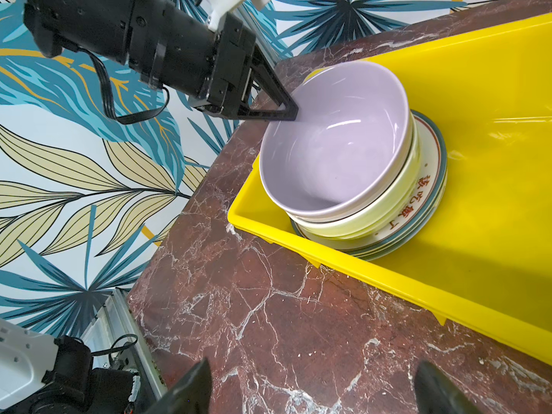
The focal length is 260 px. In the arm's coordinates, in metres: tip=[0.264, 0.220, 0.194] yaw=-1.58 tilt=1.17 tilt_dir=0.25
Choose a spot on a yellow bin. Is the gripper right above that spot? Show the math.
Yellow bin: at (546, 255)
Where the gripper would land: (417, 403)
Gap right in the image ≈ 0.129 m
Gap up in the image ≈ 0.093 m
Image right, in the arm's axes = (cos(yaw), sin(yaw)) = (cos(-1.58), sin(-1.58)) = (-0.009, -1.000)
Image up, in the arm's axes = (-sin(yaw), cos(yaw)) = (1.000, -0.009)
Move = gap right · image right + gap up · image up = 0.129 · (-0.009, -1.000) + 0.093 · (1.000, -0.009) = (0.092, -0.130) m
Goal = tip + move = (0.264, 0.220) + (0.092, -0.130) = (0.356, 0.090) m
Length of the move = √(0.092² + (-0.130)²) = 0.159 m
Lined up (within 0.02 m)? 0.159 ≥ 0.02, so no
